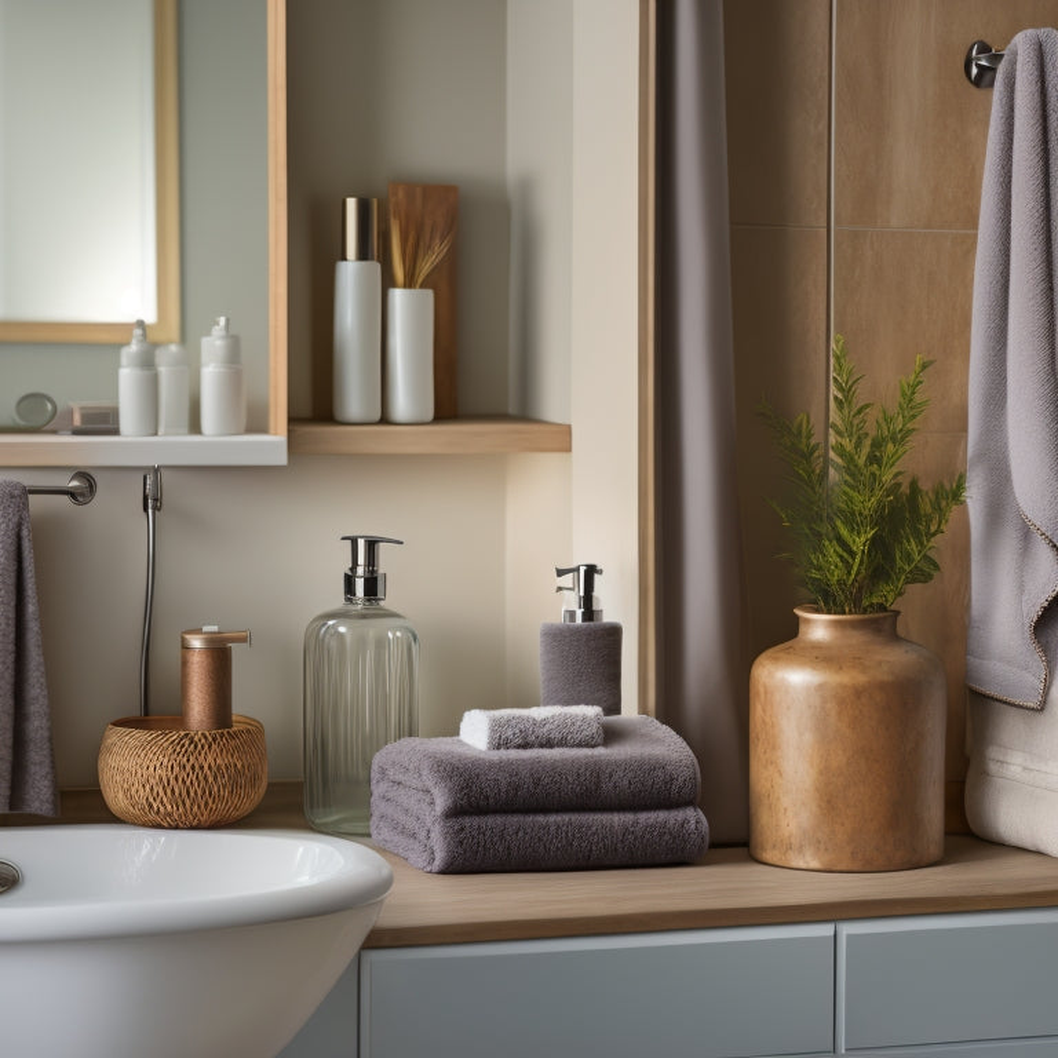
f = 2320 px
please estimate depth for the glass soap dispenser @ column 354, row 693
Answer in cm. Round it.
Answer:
183 cm.
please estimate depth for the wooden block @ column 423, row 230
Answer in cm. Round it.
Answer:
189 cm.
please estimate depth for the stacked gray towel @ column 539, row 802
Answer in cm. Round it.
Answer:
164 cm.
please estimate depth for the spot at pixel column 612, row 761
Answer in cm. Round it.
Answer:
165 cm.
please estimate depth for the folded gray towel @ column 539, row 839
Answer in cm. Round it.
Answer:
164 cm.
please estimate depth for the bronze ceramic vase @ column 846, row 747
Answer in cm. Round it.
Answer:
166 cm.
